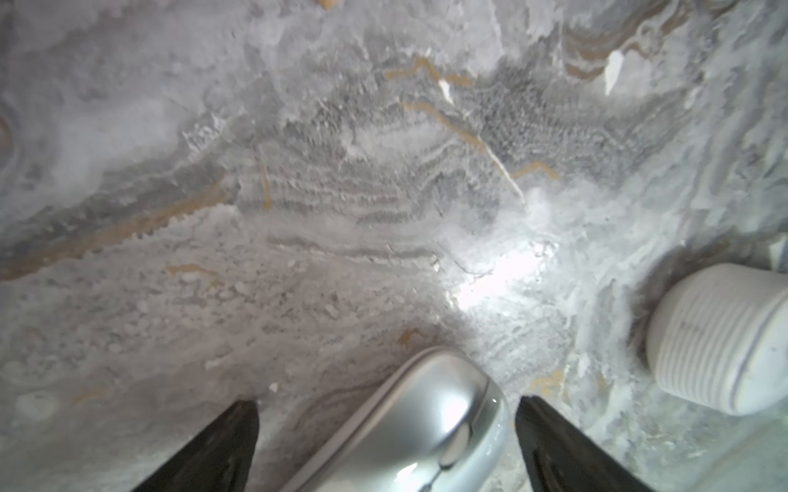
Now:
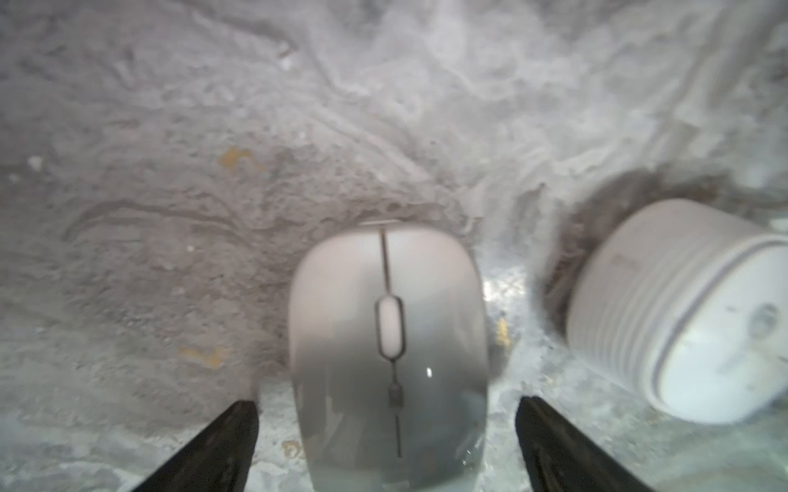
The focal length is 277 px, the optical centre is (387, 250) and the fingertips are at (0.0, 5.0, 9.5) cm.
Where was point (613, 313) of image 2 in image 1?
[693, 364]
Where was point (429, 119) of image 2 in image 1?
[533, 267]
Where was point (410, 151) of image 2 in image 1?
[523, 291]
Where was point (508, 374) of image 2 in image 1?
[609, 410]
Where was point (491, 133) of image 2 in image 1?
[574, 261]
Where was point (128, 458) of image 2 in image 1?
out of view
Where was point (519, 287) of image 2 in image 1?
[608, 349]
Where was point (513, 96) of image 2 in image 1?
[585, 234]
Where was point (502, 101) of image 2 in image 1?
[578, 240]
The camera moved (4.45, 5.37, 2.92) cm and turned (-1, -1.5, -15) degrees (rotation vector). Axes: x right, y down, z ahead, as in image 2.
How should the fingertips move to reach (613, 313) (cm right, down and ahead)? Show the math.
In image 1: (693, 364)
Lens distortion: small
With the camera's turn undone = (693, 364) rotated by (1, 1.5, 15) degrees = (666, 439)
Disparity in y = 439 − 313 = 126 px
Pixels from centre = 439 − 250 = 189 px
Depth = (focal length × move down − pixels from centre × move ahead) / disparity = (277 × 5.37 − 189 × 2.92) / 126 = (1487.49 − 551.88) / 126 = 935.61 / 126 = 7.4 cm
Right of the camera = (x − centre x) × depth / focal length = (613 − 387) × 7.4 / 277 = 6.0 cm
Down from the camera = (y − centre y) × depth / focal length = (313 − 250) × 7.4 / 277 = 1.7 cm
Offset = (right, down, depth) − fingertips = (6.0, 1.7, 7.4) − (0.0, 5.0, 9.5) = (6.0, -3.3, -2.1) cm
Would closing now pinch that exact spot? no
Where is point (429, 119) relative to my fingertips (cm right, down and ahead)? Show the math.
In image 1: (533, 267)
Lens distortion: small
With the camera's turn undone = (533, 267) rotated by (1, 1.5, 15) degrees = (533, 301)
Disparity in y = 301 − 119 = 182 px
Pixels from centre = 301 − 250 = 51 px
Depth = (focal length × move down − pixels from centre × move ahead) / disparity = (277 × 5.37 − 51 × 2.92) / 182 = (1487.49 − 148.92) / 182 = 1338.57 / 182 = 7.4 cm
Right of the camera ≈ 1.1 cm
Down from the camera ≈ -3.3 cm
Offset = (right, down, depth) − fingertips = (1.1, -3.3, 7.4) − (0.0, 5.0, 9.5) = (1.1, -8.3, -2.1) cm
Would closing now pinch that exact spot? no
